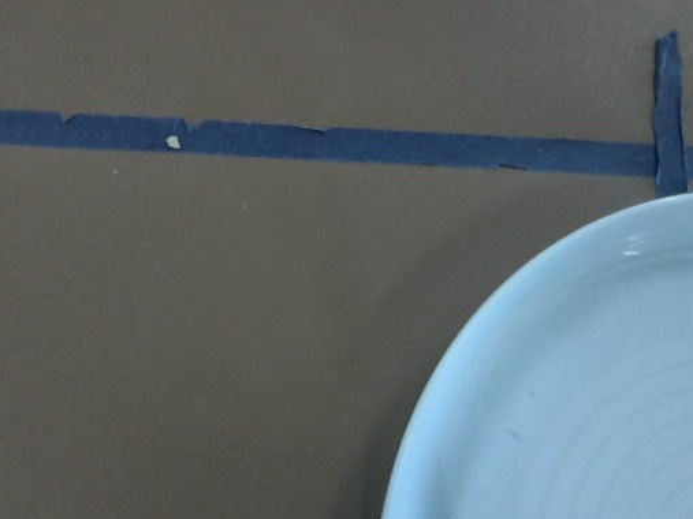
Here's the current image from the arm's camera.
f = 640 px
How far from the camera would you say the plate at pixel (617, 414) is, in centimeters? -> 15.9 centimeters.
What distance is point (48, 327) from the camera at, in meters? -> It's about 0.162 meters away.
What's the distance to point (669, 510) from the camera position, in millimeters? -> I'd estimate 156 millimeters.
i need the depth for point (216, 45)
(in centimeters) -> Its depth is about 17.7 centimeters.
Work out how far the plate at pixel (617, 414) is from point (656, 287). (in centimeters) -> About 3.4 centimeters.
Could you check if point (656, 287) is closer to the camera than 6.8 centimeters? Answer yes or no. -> No
